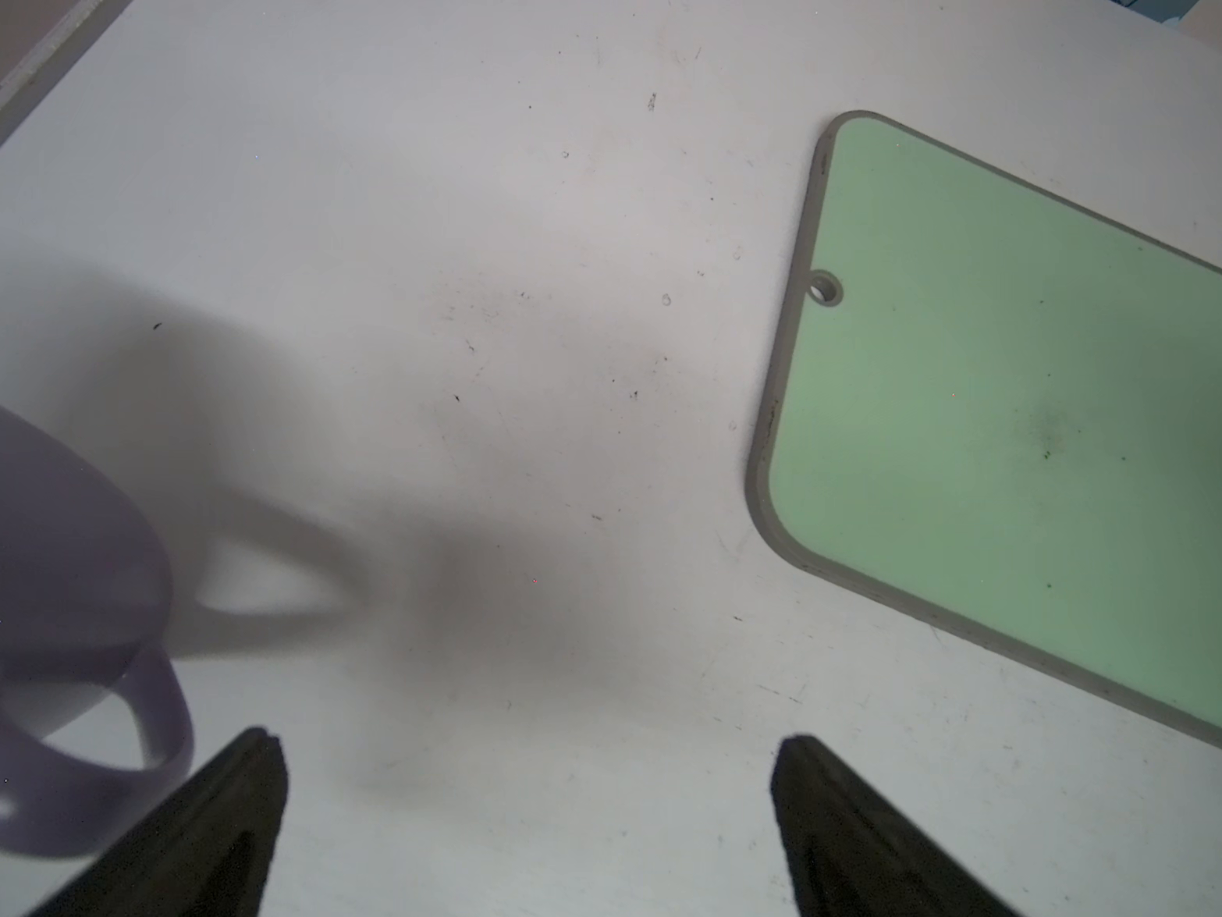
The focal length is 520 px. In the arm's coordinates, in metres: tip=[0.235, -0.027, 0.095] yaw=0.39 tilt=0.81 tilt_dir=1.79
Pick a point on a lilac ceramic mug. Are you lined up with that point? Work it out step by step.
Lilac ceramic mug: at (38, 528)
Where the gripper would land if lowered vertically: (495, 707)
Offset right in the image ≈ -0.097 m
Offset up in the image ≈ 0.039 m
Image right, in the arm's axes = (cos(yaw), sin(yaw)) = (cos(0.39), sin(0.39)) = (0.925, 0.380)
Image up, in the arm's axes = (-sin(yaw), cos(yaw)) = (-0.380, 0.925)
Move = offset right × image right + offset up × image up = -0.097 × (0.925, 0.380) + 0.039 × (-0.380, 0.925) = (-0.105, -0.001) m
Goal = tip + move = (0.235, -0.027) + (-0.105, -0.001) = (0.130, -0.028) m
Length of the move = √((-0.105)² + (-0.001)²) = 0.105 m
Lined up (within 0.02 m)? 0.105 ≥ 0.02, so no
